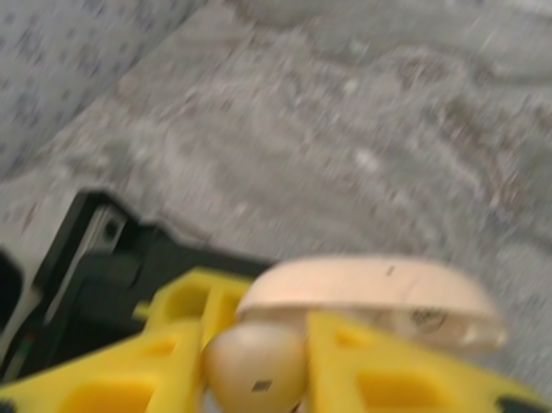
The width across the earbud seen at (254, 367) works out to 17 mm.
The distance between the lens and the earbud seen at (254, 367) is 80 mm.
